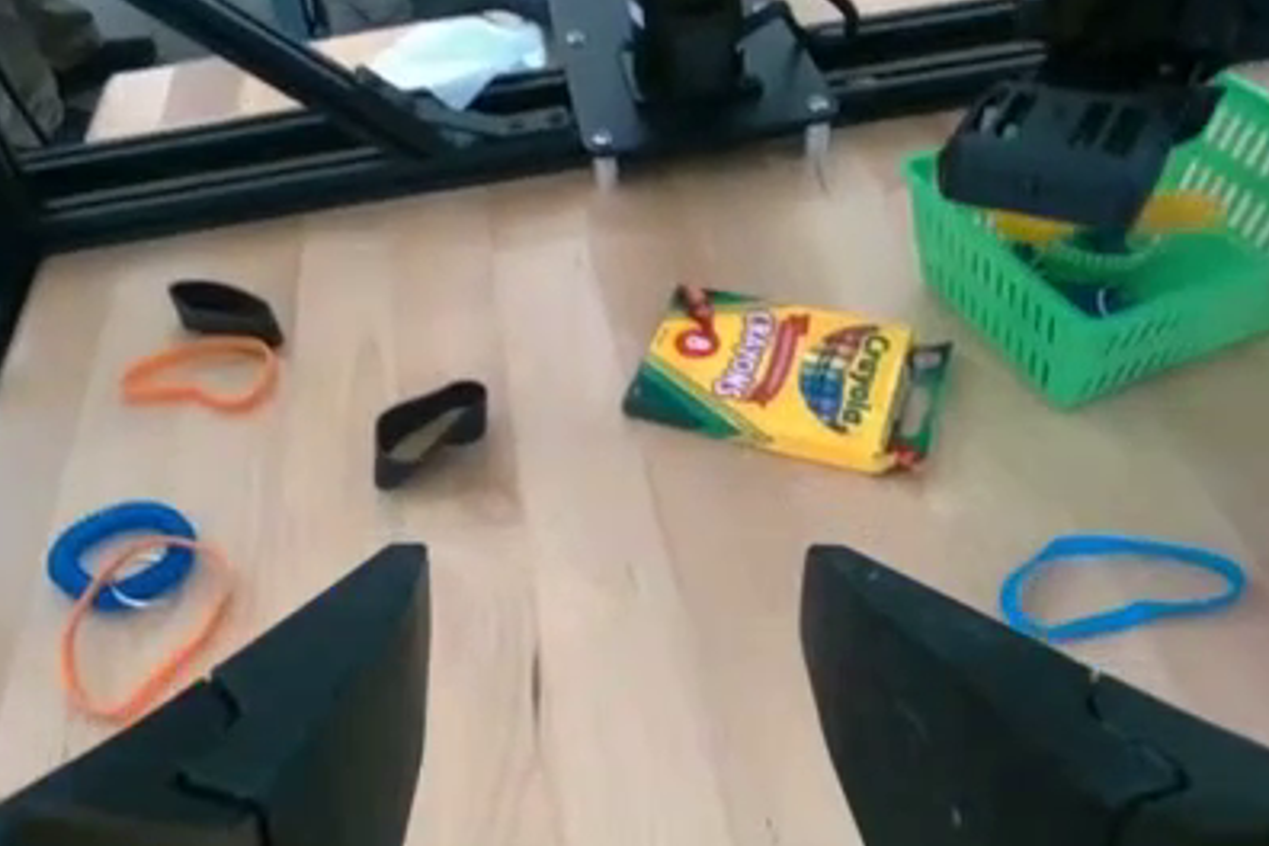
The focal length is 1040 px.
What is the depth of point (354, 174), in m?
0.53
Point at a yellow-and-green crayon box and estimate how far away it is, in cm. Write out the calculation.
Location: (780, 376)
Opposite edges: (651, 345), (935, 412)
Size in pixels = sqrt((935 - 651)^2 + (412 - 345)^2) = 292 px
Physical size ≈ 11.1 cm
Depth = focal length * physical size / size in pixels = 1040 * 11.1 / 292 = 39.5 cm
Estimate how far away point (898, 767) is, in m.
0.09
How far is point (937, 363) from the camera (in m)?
0.41
